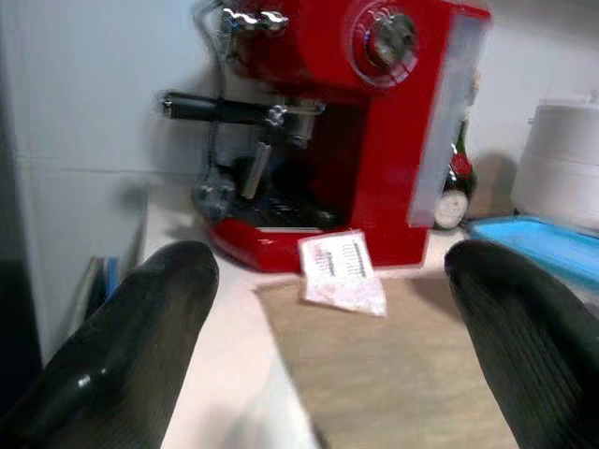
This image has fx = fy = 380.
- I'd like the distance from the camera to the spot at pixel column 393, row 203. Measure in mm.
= 406
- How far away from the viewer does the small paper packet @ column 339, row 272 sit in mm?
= 378
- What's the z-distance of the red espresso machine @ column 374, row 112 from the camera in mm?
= 365
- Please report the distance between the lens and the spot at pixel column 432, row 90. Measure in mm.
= 374
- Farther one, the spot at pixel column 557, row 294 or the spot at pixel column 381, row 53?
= spot at pixel column 381, row 53
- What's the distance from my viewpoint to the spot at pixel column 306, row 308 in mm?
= 320
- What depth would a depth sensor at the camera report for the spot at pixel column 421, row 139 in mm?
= 390
